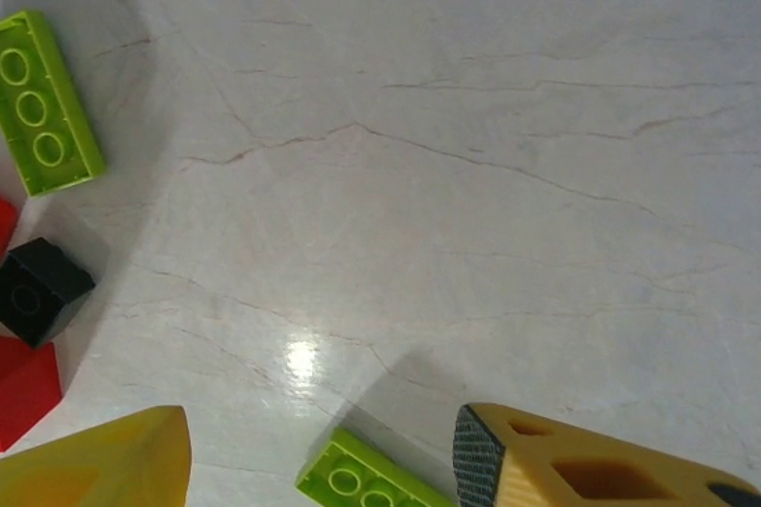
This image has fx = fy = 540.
Toward which side of the photo does the lime-green lego located at [14, 55] have to be moved to sit in line with the gripper?
a: right b: left
Answer: a: right
If the gripper were moved 2.6 in forward, would its fingertips stop short of the lime-green lego located at [14, 55]?
a: Yes b: No
Answer: a: Yes
